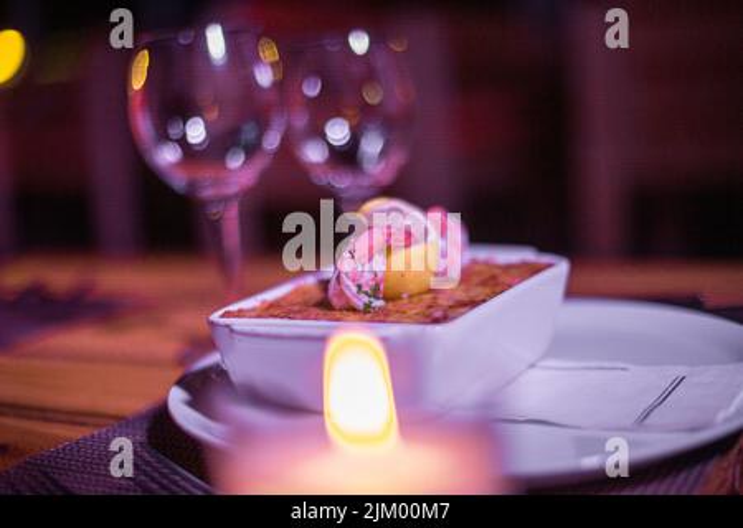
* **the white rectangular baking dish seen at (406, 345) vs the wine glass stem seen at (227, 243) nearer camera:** white rectangular baking dish
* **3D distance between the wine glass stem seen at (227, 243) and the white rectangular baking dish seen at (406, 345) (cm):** 26.1
